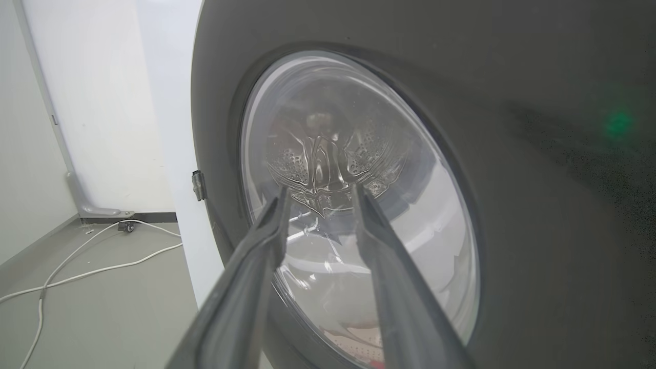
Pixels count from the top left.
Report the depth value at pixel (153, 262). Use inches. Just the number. 34.9
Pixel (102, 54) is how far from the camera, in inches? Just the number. 32.5
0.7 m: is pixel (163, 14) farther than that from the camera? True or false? False.
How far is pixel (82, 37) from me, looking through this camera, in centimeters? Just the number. 79.7
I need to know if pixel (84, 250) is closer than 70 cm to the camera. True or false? False.
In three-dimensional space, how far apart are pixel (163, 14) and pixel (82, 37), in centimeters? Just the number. 80.5
